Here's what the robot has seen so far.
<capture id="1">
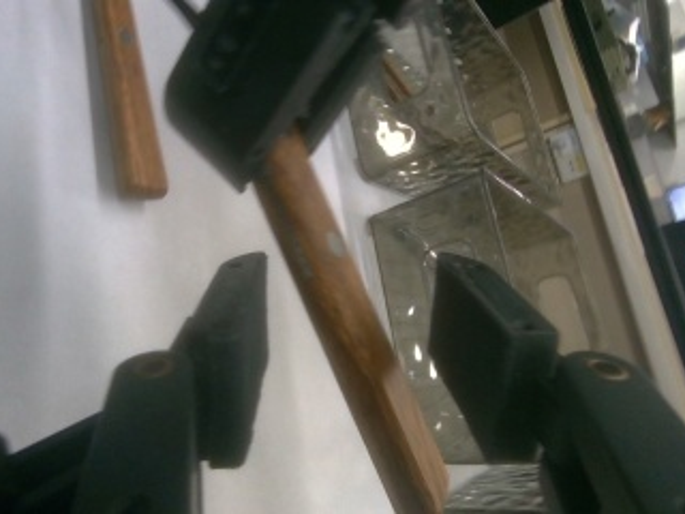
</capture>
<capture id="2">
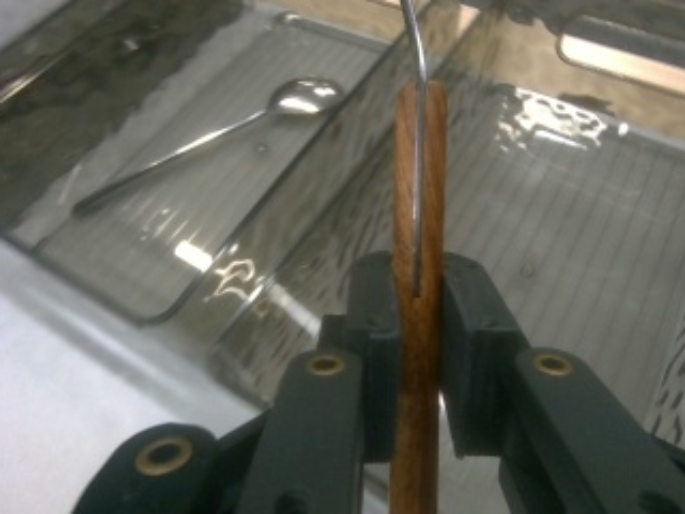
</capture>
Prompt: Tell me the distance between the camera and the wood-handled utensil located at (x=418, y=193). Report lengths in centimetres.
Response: 9.1 cm

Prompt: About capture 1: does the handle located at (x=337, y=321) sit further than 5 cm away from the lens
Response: Yes

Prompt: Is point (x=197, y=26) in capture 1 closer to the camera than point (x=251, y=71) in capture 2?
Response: Yes

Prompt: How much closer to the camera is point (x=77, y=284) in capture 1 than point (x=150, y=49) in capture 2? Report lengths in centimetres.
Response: 17.0 cm

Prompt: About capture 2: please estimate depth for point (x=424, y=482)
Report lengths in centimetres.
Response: 8.4 cm

